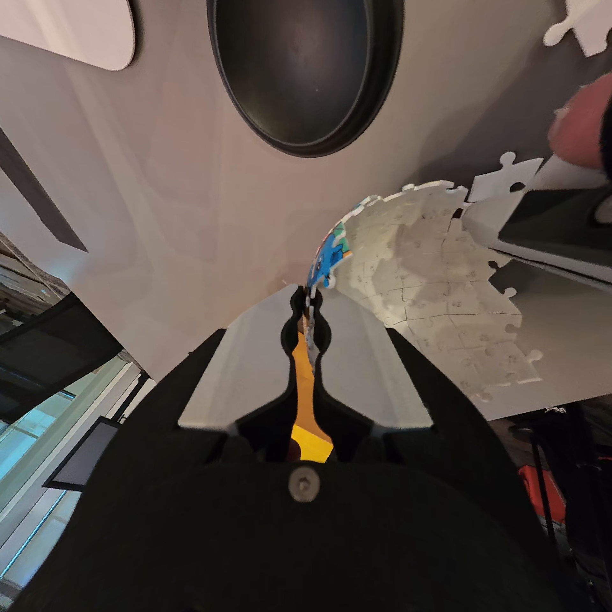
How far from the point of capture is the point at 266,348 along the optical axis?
0.281 feet

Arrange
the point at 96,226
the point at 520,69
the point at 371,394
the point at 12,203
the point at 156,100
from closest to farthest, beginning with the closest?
1. the point at 371,394
2. the point at 520,69
3. the point at 156,100
4. the point at 96,226
5. the point at 12,203

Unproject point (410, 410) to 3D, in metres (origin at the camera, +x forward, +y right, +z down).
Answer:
(0.066, 0.027, 0.027)

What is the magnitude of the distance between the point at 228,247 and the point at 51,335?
95.4 centimetres

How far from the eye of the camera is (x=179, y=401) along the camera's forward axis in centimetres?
6.9

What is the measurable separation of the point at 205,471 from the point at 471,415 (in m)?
0.06

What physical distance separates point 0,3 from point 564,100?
0.969ft

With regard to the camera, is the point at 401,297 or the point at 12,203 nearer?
the point at 401,297

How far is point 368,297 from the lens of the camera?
18.7 cm

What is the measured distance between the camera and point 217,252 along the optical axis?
0.845 feet

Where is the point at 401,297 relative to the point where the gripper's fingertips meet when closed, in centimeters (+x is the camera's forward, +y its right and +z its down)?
(4.5, 6.9, 0.4)

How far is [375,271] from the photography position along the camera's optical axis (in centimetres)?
18.0

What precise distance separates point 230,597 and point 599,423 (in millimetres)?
2033

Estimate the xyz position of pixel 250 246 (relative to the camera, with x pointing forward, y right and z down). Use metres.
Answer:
(0.233, -0.050, -0.054)

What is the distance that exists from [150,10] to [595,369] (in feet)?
1.22

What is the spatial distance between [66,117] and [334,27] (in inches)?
8.50

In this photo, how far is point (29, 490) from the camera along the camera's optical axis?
343.7cm

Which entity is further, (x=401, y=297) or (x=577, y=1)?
(x=401, y=297)

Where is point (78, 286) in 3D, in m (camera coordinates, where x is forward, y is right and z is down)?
(0.474, -0.420, -0.037)

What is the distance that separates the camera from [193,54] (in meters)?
0.14

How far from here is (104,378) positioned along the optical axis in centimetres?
434.3

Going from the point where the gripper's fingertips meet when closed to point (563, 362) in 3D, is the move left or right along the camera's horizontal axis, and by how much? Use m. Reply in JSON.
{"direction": "right", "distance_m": 0.209}

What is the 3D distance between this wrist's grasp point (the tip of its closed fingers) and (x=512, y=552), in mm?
118

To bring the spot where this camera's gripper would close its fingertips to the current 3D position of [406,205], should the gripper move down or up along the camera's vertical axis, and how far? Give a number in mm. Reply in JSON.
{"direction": "up", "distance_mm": 44}

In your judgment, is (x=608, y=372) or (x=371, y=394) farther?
(x=608, y=372)

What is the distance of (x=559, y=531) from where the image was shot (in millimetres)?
1807

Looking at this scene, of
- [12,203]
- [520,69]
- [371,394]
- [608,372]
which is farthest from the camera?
[12,203]
